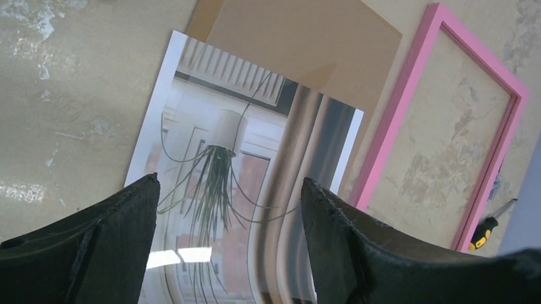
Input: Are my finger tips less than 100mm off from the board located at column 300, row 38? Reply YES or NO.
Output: NO
